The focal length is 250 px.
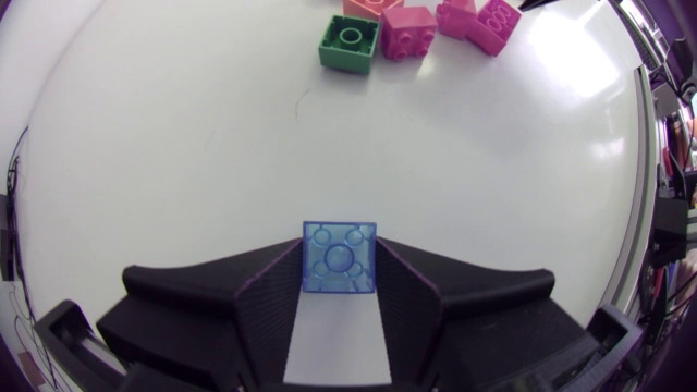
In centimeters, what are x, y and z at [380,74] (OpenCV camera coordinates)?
(2.8, -6.6, 14.8)

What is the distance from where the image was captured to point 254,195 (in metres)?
0.137

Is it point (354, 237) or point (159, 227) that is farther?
point (159, 227)

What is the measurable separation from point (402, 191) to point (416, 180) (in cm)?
1.0

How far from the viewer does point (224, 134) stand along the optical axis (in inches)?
5.73

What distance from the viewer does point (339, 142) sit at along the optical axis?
141mm

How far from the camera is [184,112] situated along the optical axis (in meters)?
0.151

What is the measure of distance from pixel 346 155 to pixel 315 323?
0.098 meters

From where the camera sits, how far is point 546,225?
0.124 metres

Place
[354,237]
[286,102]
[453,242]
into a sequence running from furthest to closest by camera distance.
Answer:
1. [286,102]
2. [453,242]
3. [354,237]

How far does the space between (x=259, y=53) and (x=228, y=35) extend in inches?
1.67

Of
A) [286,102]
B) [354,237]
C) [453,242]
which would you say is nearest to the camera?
[354,237]

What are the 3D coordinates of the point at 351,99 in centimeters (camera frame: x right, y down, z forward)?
(0.9, -4.7, 14.6)

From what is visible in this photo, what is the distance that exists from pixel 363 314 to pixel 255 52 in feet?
0.607

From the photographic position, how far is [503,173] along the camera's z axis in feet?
0.435

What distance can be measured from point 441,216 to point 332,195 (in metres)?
0.063

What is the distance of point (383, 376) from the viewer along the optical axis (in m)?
0.113

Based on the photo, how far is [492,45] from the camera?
0.451ft

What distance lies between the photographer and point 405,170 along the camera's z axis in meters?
0.136

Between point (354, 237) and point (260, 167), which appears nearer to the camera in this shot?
point (354, 237)

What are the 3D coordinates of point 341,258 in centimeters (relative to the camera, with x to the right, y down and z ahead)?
(0.2, 3.5, 10.3)

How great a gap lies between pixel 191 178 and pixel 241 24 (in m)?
0.129

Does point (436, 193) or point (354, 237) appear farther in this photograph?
point (436, 193)
